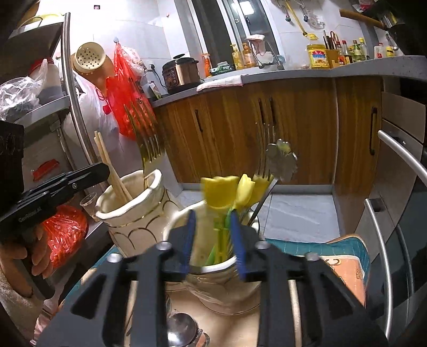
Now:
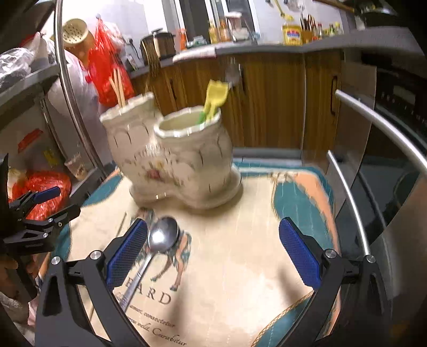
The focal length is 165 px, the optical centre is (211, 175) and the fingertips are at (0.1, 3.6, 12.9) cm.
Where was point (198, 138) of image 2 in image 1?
[223, 275]
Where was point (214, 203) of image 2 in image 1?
[239, 310]
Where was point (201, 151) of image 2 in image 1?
[225, 284]
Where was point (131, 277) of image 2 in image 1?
out of view
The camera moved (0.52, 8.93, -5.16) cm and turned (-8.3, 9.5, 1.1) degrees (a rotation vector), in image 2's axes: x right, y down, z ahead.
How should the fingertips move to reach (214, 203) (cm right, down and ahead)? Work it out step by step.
Same point in image 1: (239, 310)
Lens distortion: too large to triangulate
Depth: about 20.4 cm
Right of the camera = (x - centre x) * depth / focal length = (214 - 211) * 20.4 / 165 = 0.4 cm
Down from the camera = (y - centre y) * depth / focal length = (203 - 175) * 20.4 / 165 = 3.5 cm
From the fingertips = (right, down, depth) - fingertips = (0.4, 3.5, 20.4) - (0.1, 3.6, 12.9) = (0.3, -0.1, 7.5) cm
Between the fingers? no
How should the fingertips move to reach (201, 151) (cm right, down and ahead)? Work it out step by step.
Same point in image 1: (225, 284)
Lens distortion: too large to triangulate
Depth: about 16.6 cm
Right of the camera = (x - centre x) * depth / focal length = (201 - 211) * 16.6 / 165 = -1.0 cm
Down from the camera = (y - centre y) * depth / focal length = (151 - 175) * 16.6 / 165 = -2.4 cm
From the fingertips = (right, down, depth) - fingertips = (-1.0, -2.4, 16.6) - (0.1, 3.6, 12.9) = (-1.1, -6.0, 3.7) cm
Between the fingers? no
